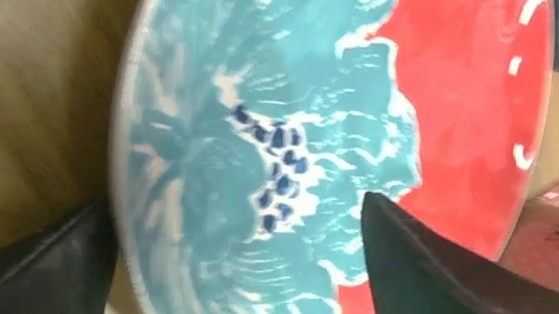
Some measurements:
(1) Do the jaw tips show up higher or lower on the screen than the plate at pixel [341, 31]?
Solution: lower
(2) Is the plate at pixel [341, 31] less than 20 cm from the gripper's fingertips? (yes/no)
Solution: yes
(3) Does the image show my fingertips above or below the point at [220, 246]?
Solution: above
